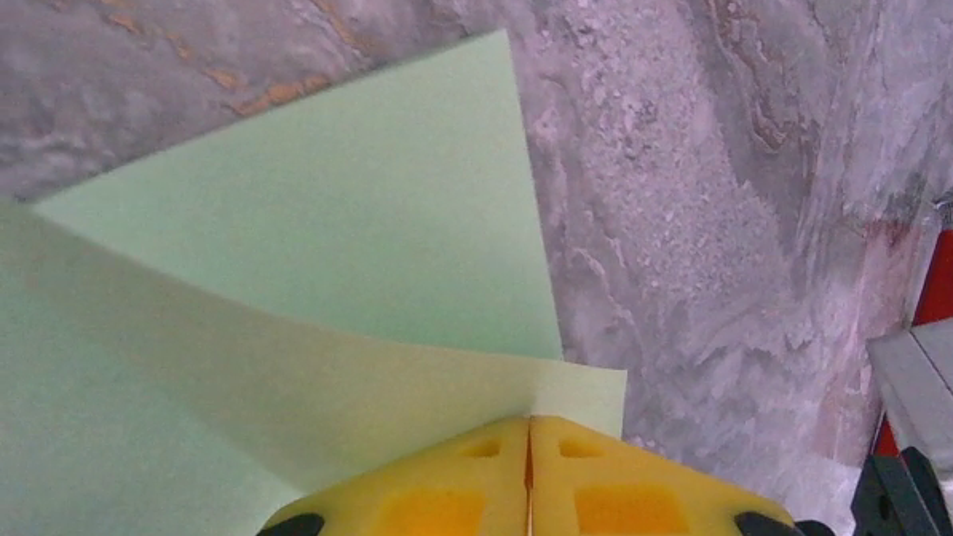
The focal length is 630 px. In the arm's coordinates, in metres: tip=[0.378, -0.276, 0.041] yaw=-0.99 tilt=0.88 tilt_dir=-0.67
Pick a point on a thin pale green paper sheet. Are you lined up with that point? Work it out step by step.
Thin pale green paper sheet: pixel (371, 209)
Spot straight below the gripper: (427, 404)
Offset right in the image ≈ -0.011 m
Offset up in the image ≈ 0.036 m
Image right, in the arm's axes = (cos(yaw), sin(yaw)) = (cos(-0.99), sin(-0.99)) = (0.549, -0.836)
Image up, in the arm's axes = (-sin(yaw), cos(yaw)) = (0.836, 0.549)
Move = offset right × image right + offset up × image up = -0.011 × (0.549, -0.836) + 0.036 × (0.836, 0.549) = (0.024, 0.029) m
Goal = tip + move = (0.378, -0.276) + (0.024, 0.029) = (0.402, -0.247) m
Length of the move = √(0.024² + 0.029²) = 0.038 m
Lined up (within 0.02 m)? 0.038 ≥ 0.02, so no
